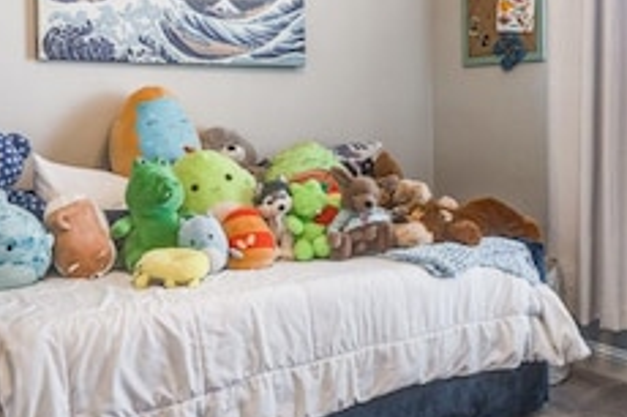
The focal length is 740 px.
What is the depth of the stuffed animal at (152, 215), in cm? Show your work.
Endpoints: (146, 159), (129, 272)
Actual size ≈ 33.6 cm
Apparent size = sqrt((146 - 129)^2 + (272 - 159)^2) = 114 px
Depth = focal length * actual size / apparent size = 740 * 33.6 / 114 = 218.1 cm
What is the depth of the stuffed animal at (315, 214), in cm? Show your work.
Endpoints: (314, 177), (306, 261)
Actual size ≈ 27.0 cm
Apparent size = sqrt((314 - 306)^2 + (261 - 177)^2) = 84 px
Depth = focal length * actual size / apparent size = 740 * 27.0 / 84 = 237.9 cm
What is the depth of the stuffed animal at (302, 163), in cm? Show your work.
Endpoints: (263, 173), (338, 156)
Actual size ≈ 28.5 cm
Apparent size = sqrt((338 - 263)^2 + (173 - 156)^2) = 77 px
Depth = focal length * actual size / apparent size = 740 * 28.5 / 77 = 273.9 cm
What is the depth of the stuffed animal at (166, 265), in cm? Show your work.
Endpoints: (133, 269), (211, 267)
Actual size ≈ 20.9 cm
Apparent size = sqrt((211 - 133)^2 + (269 - 267)^2) = 78 px
Depth = focal length * actual size / apparent size = 740 * 20.9 / 78 = 198.3 cm
